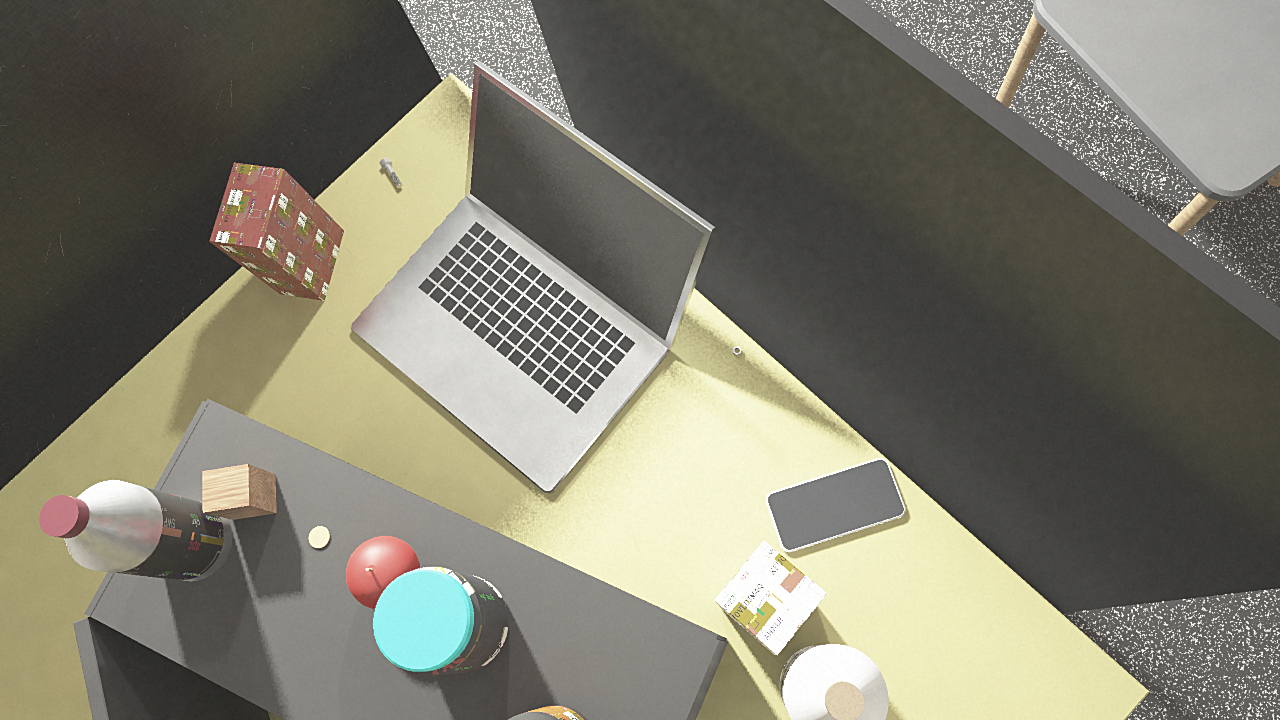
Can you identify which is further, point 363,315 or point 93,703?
point 363,315

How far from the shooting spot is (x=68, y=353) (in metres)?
1.32

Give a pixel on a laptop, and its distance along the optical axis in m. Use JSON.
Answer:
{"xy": [539, 287], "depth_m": 1.254}

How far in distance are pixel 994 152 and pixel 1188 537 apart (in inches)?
21.80

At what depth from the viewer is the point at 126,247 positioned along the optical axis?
4.164ft

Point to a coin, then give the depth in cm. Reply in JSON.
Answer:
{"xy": [319, 537], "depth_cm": 89.9}

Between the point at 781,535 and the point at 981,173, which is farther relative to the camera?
the point at 781,535

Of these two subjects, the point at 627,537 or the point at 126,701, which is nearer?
the point at 126,701

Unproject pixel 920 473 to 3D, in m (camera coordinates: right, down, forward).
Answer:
(0.484, 0.196, 1.754)

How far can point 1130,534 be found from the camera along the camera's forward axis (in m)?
1.22

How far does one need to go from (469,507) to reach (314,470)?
30.5 centimetres

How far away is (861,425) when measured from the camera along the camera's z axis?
5.942ft

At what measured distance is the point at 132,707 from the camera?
0.92 m

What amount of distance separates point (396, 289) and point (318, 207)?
5.33 inches

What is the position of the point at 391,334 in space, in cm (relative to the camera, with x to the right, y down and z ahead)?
(-30.8, -3.2, 125.8)

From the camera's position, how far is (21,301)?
1.20m

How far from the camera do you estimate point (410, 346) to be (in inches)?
49.25

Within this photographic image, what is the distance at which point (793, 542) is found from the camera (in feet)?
3.74

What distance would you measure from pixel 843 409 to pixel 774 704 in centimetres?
80.3
